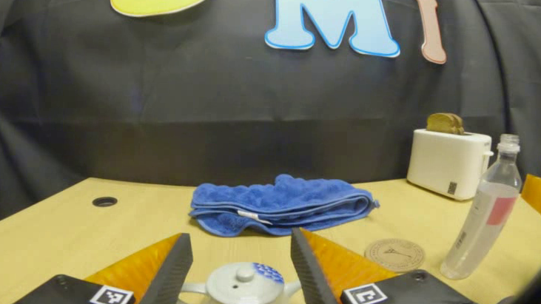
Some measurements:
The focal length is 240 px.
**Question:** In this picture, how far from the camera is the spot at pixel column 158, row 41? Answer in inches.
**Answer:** approximately 18.6 inches

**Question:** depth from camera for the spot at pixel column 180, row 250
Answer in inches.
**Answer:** approximately 4.6 inches

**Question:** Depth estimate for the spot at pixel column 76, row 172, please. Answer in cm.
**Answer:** approximately 52.5 centimeters

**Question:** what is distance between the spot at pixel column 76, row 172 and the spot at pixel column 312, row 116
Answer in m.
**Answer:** approximately 0.694 meters

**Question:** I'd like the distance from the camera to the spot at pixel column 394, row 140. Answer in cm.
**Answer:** approximately 60.8 centimeters

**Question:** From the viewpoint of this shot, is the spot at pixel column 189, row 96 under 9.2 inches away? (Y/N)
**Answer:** N

